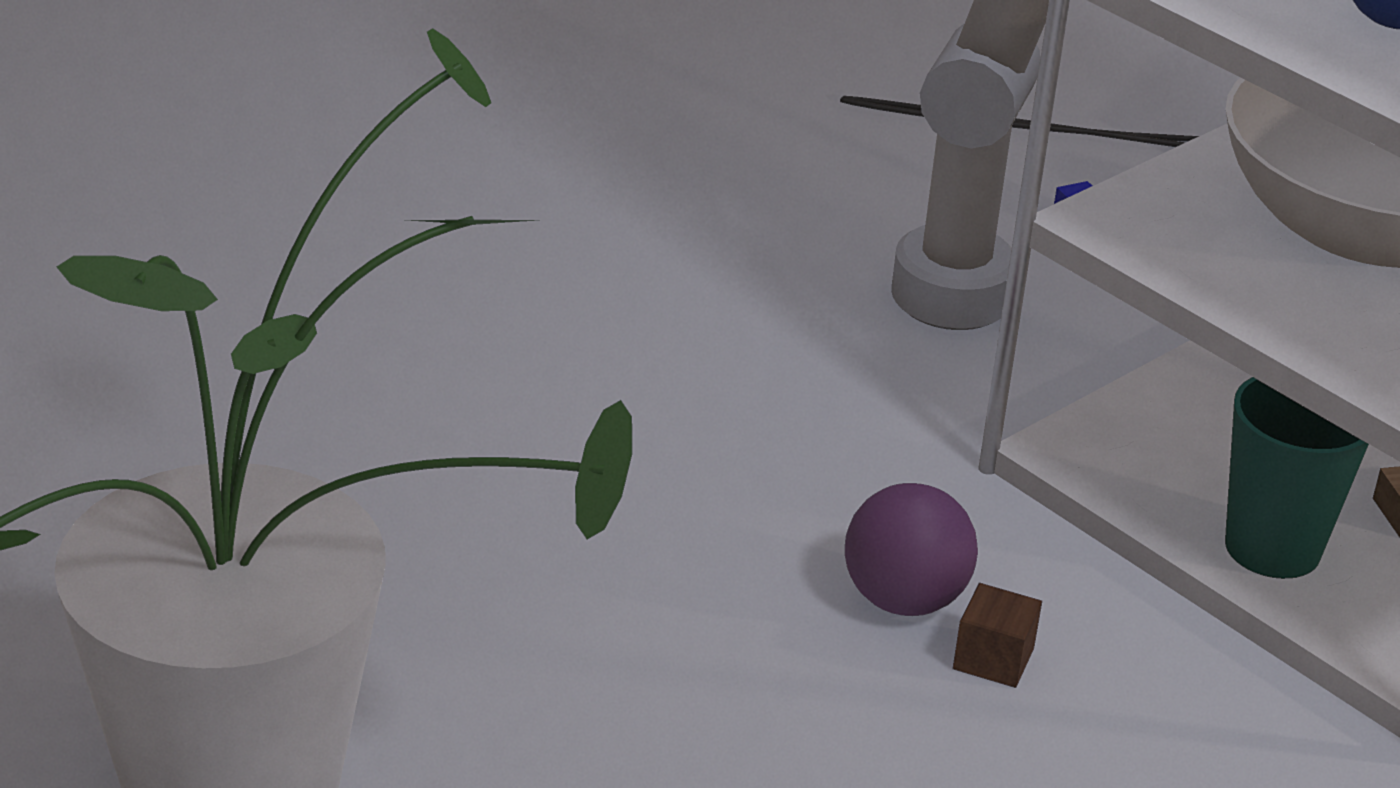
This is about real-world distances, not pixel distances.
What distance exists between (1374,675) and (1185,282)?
21.4cm

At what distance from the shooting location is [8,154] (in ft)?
5.54

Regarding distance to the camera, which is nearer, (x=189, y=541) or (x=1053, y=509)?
(x=189, y=541)

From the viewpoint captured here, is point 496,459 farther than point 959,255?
No

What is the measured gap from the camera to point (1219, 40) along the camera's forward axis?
1.25 m

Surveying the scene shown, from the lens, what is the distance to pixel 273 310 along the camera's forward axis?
1139mm

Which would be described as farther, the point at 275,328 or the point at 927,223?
the point at 927,223

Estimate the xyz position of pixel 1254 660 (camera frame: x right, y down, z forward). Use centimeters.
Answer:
(27.7, 13.3, 136.6)

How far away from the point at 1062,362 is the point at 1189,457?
0.401ft

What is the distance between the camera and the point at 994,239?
1.59m

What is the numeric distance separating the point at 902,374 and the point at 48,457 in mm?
475

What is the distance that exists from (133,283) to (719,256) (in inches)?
27.09

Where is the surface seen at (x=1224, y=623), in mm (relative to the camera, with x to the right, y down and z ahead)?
(267, 117, 1389)

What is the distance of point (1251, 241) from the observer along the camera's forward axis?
1.39 m

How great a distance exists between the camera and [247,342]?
1.12m

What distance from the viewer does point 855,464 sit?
4.856ft

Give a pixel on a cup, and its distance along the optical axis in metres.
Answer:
(1285, 482), 1.354 metres

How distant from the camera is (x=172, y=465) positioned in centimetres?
144.2
